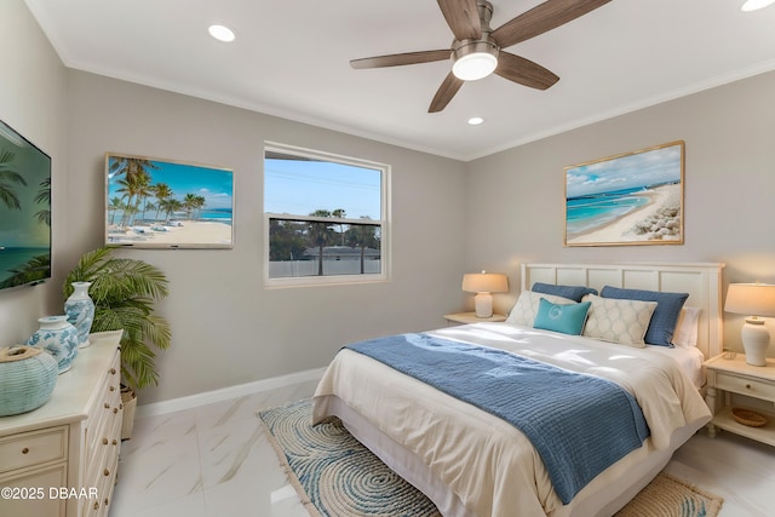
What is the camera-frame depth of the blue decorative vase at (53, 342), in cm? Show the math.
Opposite edges: (38, 322), (76, 356)
Real span across the line of sight ≈ 23.0 cm
Apparent span = √((76 − 38)² + (356 − 322)²) = 51 px
Focal length ≈ 340 px
Distance from the camera = focal length × real span / apparent span = 340 × 23.0 / 51 = 153.3 cm
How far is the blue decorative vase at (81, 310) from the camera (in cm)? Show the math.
Opposite edges: (80, 281), (80, 348)
Real span across the line of sight ≈ 36.2 cm
Apparent span = 348 − 281 = 67 px
Distance from the camera = focal length × real span / apparent span = 340 × 36.2 / 67 = 183.7 cm
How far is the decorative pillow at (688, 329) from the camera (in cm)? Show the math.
Opposite edges: (689, 306), (684, 347)
Real span across the line of sight ≈ 31.4 cm
Apparent span = √((689 − 684)² + (347 − 306)²) = 41 px
Distance from the camera = focal length × real span / apparent span = 340 × 31.4 / 41 = 260.4 cm
